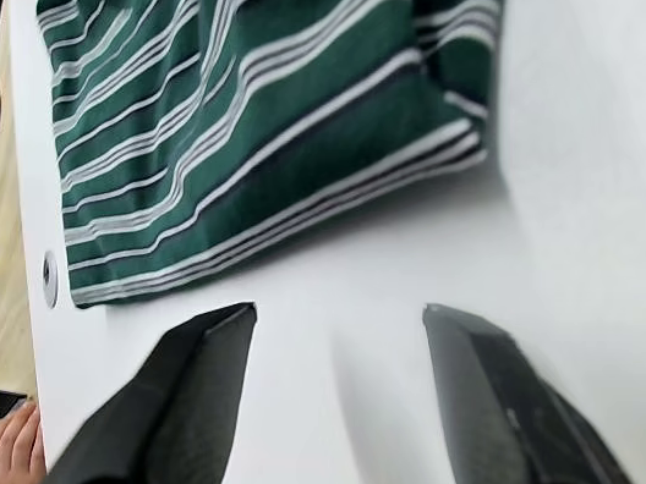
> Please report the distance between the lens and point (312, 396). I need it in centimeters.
13cm
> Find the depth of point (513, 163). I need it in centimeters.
9cm
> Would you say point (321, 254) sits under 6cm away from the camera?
no
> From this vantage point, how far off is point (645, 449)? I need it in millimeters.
74mm
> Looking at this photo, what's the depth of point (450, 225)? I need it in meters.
0.10m
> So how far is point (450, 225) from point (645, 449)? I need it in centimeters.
7cm
